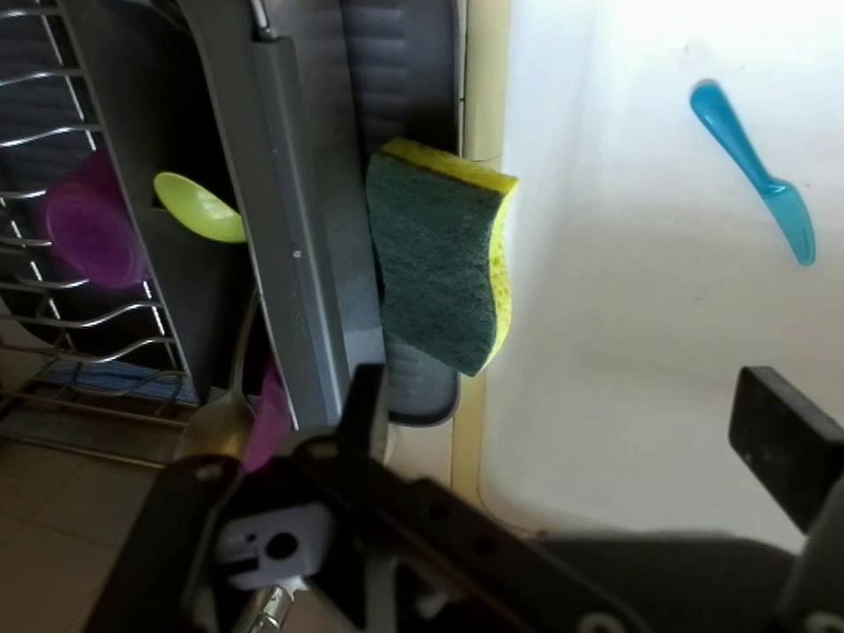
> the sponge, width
7 centimeters
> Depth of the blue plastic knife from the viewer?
49 centimeters
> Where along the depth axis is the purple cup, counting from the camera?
29 centimeters
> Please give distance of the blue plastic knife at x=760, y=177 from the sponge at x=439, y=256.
31 centimeters
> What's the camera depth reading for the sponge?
32 centimeters
